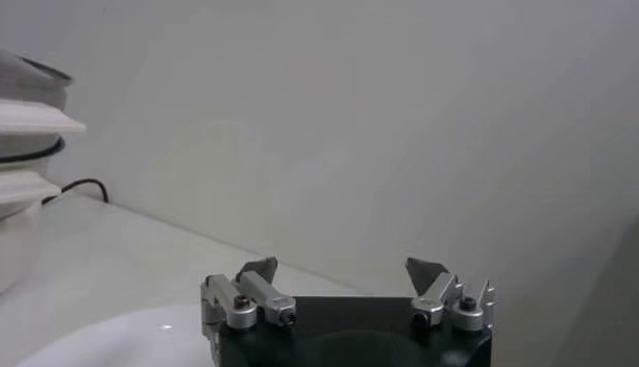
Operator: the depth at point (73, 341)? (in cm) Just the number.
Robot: 27.7
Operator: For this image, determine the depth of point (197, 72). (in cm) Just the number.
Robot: 58.0
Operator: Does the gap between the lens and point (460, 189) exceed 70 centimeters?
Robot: no
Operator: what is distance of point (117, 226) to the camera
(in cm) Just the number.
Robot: 54.8
